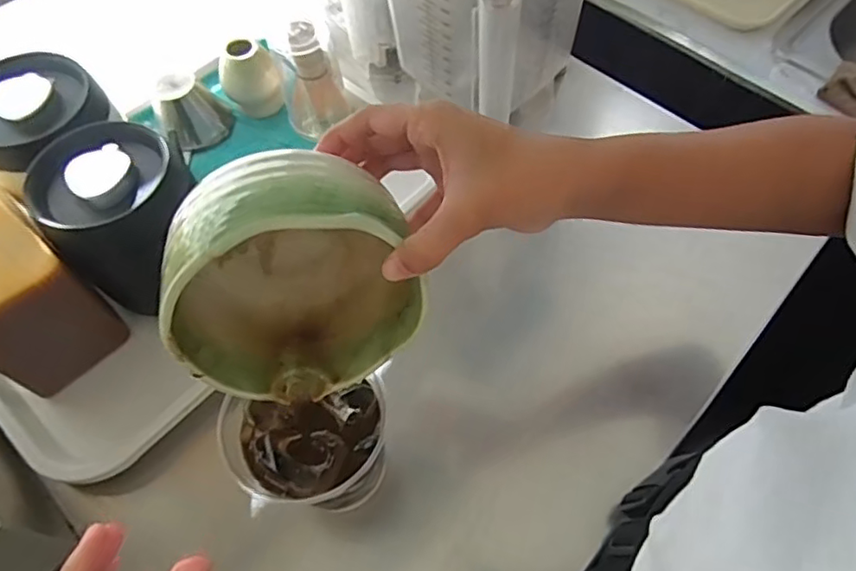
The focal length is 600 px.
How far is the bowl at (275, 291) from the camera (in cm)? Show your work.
Opposite edges: (159, 290), (423, 288)
Real size ≈ 13.1 cm
Size in the image = sqrt((423 - 159)^2 + (290 - 288)^2) = 264 px
Depth = focal length * real size / size in the image = 600 * 13.1 / 264 = 29.8 cm
